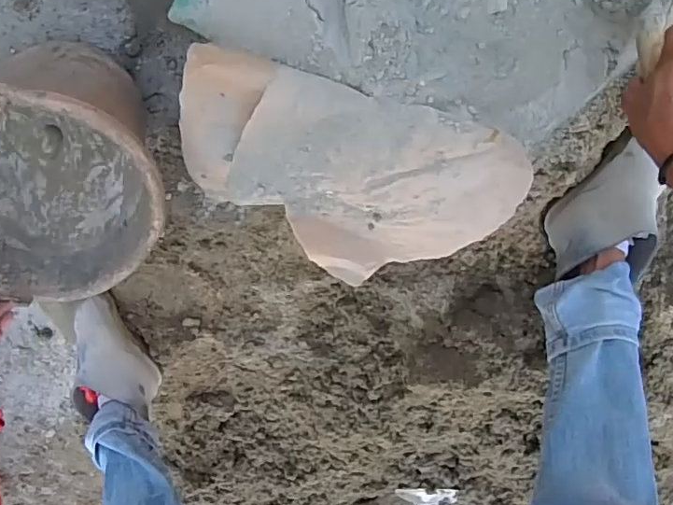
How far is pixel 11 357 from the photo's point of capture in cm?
86.1

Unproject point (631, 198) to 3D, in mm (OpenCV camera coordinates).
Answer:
(326, -71, 580)

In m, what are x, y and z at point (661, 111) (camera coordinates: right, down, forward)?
(0.252, -0.122, 0.392)

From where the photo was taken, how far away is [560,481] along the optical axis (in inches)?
18.42

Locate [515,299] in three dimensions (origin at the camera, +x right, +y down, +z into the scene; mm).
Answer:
(234, 57, 725)

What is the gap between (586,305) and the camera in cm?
55.7

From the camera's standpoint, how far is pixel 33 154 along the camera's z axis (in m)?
0.537

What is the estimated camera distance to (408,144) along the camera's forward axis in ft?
1.736

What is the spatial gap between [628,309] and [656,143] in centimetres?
22.9

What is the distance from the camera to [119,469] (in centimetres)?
67.7

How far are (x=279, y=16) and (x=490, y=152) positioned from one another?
0.237m

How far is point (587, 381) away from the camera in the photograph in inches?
20.19

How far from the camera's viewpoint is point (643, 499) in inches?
16.87

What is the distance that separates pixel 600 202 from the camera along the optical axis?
1.991ft
